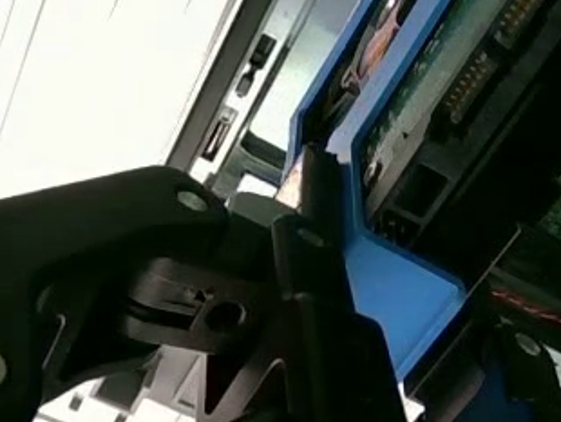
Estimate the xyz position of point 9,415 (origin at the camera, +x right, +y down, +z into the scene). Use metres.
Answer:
(-0.025, 0.019, 0.067)

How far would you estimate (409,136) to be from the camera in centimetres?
14.2

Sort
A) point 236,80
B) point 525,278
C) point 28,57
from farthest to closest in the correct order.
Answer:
point 28,57
point 525,278
point 236,80

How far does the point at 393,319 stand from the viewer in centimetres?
13.7

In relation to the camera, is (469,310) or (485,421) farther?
(469,310)

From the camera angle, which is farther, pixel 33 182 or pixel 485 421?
pixel 33 182

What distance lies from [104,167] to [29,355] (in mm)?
444

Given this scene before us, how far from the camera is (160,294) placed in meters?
0.10

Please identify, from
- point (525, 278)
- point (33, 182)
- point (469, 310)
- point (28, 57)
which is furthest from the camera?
point (33, 182)

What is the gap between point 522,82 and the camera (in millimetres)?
128

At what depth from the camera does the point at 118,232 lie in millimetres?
96

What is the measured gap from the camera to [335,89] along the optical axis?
0.725ft

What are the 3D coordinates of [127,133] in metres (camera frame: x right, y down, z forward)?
(-0.101, -0.051, 0.493)

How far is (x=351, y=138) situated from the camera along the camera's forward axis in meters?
0.17

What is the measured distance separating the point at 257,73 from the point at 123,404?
0.34m

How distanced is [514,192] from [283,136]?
0.19 metres

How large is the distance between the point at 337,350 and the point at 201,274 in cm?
2.6

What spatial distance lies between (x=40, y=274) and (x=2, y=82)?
437 mm

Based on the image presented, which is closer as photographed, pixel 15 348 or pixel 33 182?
pixel 15 348

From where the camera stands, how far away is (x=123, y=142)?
49.6cm

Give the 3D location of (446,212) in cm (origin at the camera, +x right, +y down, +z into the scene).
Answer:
(3.2, 0.0, 13.8)

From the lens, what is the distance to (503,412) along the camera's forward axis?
106 millimetres
